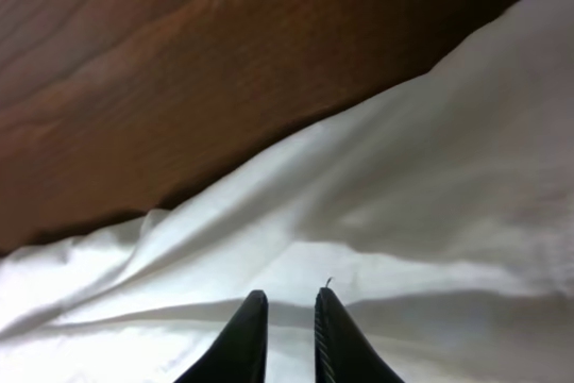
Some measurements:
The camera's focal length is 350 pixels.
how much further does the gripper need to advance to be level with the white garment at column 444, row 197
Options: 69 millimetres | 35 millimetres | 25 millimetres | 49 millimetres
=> 35 millimetres
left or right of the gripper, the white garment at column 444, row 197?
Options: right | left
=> right
